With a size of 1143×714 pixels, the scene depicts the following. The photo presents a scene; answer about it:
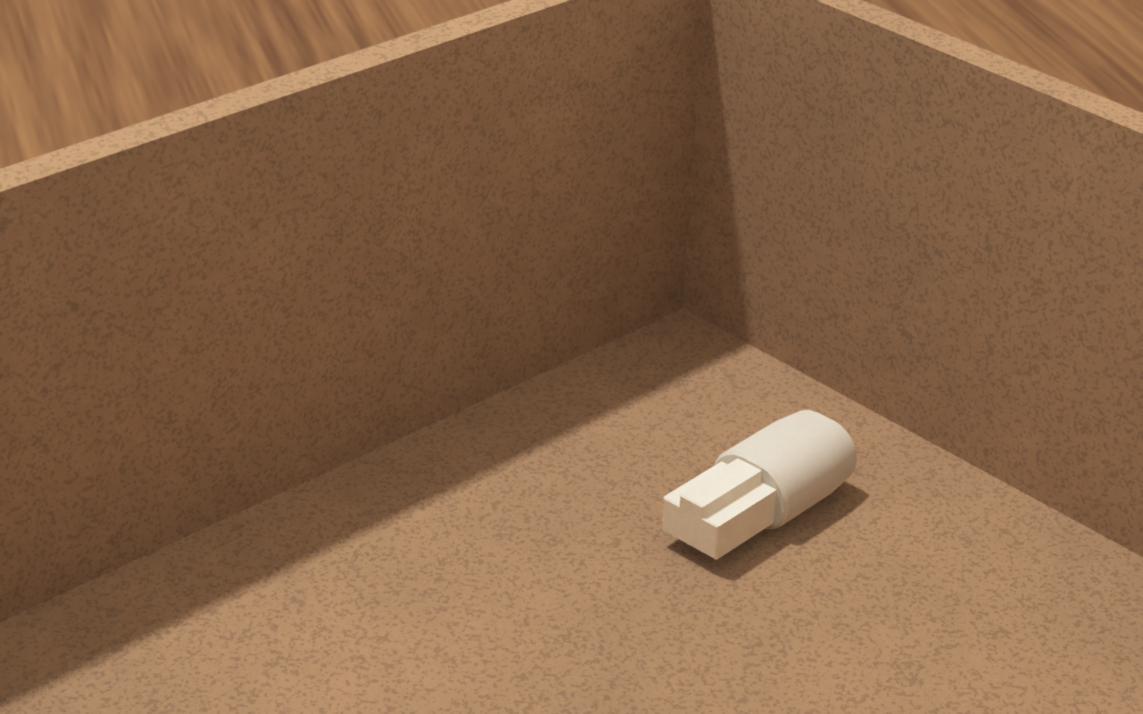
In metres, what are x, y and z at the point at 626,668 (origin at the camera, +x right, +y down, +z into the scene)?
(0.008, 0.047, 0.362)

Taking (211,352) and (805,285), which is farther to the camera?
(805,285)

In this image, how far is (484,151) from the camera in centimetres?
40.0

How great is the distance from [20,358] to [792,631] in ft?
0.409

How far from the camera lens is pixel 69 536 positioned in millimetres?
370

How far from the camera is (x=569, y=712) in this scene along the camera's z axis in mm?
352

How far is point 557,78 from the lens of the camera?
0.405 meters

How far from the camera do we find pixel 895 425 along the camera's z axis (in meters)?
0.422

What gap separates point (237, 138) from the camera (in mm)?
361

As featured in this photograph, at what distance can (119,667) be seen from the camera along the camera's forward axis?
0.358 meters

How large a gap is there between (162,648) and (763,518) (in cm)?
9.8

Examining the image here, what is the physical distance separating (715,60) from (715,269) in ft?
0.137

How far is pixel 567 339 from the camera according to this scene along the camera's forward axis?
43.5 cm

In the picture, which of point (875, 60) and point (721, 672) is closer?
point (721, 672)

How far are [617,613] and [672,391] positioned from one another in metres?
0.067

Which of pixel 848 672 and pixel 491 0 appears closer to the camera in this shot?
pixel 848 672

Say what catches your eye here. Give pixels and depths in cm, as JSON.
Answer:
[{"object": "plug", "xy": [761, 483], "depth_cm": 38.8}]

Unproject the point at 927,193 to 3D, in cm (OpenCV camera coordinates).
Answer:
(6.0, -2.7, 39.8)
